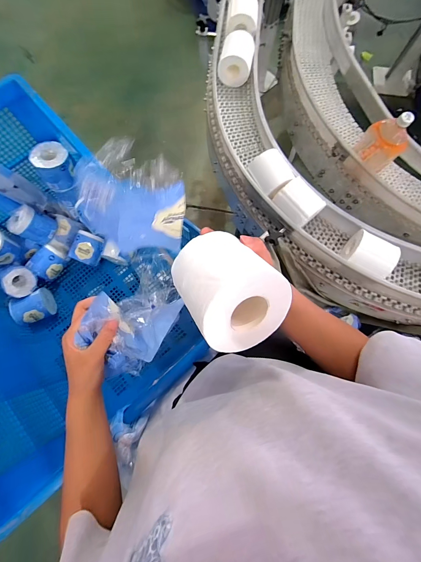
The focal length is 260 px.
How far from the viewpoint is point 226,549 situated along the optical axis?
194mm

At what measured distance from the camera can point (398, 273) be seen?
784 mm

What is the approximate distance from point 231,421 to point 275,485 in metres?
0.079

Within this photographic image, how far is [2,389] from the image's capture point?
661 mm

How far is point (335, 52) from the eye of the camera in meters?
0.952

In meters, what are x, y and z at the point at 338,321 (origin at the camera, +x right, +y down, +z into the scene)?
(0.194, 0.060, 0.409)

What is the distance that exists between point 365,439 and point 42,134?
3.267ft

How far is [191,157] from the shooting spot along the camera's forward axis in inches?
74.82

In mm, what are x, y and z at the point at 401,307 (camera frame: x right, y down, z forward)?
(541, 72, 767)

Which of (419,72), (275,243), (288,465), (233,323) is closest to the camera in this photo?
(288,465)

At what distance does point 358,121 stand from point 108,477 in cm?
117.3

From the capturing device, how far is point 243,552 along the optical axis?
188mm

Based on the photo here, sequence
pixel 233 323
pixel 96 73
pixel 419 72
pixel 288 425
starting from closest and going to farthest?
pixel 288 425 < pixel 233 323 < pixel 419 72 < pixel 96 73

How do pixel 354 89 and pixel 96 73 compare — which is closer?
pixel 354 89

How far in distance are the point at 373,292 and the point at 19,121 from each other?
1.099m

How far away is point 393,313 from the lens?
780 mm

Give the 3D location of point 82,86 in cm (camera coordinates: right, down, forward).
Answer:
(-102.8, -157.6, 204.4)

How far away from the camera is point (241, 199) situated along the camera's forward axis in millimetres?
818

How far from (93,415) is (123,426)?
4.33 inches

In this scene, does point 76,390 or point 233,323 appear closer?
point 233,323

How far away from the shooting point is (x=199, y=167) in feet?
6.155

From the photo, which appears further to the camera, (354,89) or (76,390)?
(354,89)

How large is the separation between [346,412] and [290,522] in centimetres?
10.7
